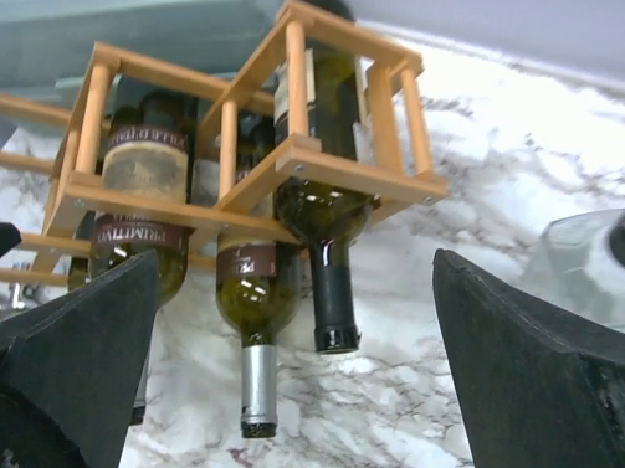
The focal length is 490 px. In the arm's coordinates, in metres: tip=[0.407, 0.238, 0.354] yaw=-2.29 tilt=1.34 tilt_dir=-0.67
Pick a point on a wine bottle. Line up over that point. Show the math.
Wine bottle: pixel (153, 124)
Spot straight below the gripper: (389, 384)
Offset right in the picture ~ -0.162 m
Offset up in the picture ~ 0.186 m
Picture right, in the arm's axes = (cos(yaw), sin(yaw)) = (cos(-2.29), sin(-2.29)) = (-0.659, -0.752)
Picture up, in the arm's axes = (-sin(yaw), cos(yaw)) = (0.752, -0.659)
Move = offset right * picture right + offset up * picture up = -0.162 * (-0.659, -0.752) + 0.186 * (0.752, -0.659) = (0.247, -0.001) m
New position = tip + move = (0.407, 0.238) + (0.247, -0.001) = (0.654, 0.237) m
Length of the move = sqrt(0.247**2 + (-0.001)**2) = 0.247 m
Lined up before moving (within 0.02 m)? 0.247 >= 0.02, so no
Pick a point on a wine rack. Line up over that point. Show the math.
Wine rack: pixel (78, 193)
Spot straight below the gripper: (389, 384)
Offset right in the picture ~ -0.172 m
Offset up in the picture ~ 0.098 m
Picture right, in the arm's axes = (cos(yaw), sin(yaw)) = (cos(-2.29), sin(-2.29)) = (-0.659, -0.752)
Picture up, in the arm's axes = (-sin(yaw), cos(yaw)) = (0.752, -0.659)
Move = offset right * picture right + offset up * picture up = -0.172 * (-0.659, -0.752) + 0.098 * (0.752, -0.659) = (0.187, 0.065) m
New position = tip + move = (0.407, 0.238) + (0.187, 0.065) = (0.594, 0.303) m
Length of the move = sqrt(0.187**2 + 0.065**2) = 0.198 m
Lined up before moving (within 0.02 m)? 0.198 >= 0.02, so no
